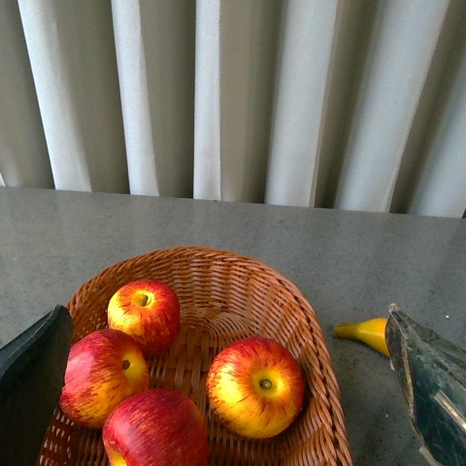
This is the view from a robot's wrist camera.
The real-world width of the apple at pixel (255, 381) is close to 2.9 inches.
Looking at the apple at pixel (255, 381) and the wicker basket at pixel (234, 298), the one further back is the wicker basket.
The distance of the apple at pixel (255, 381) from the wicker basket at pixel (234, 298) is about 5.9 inches.
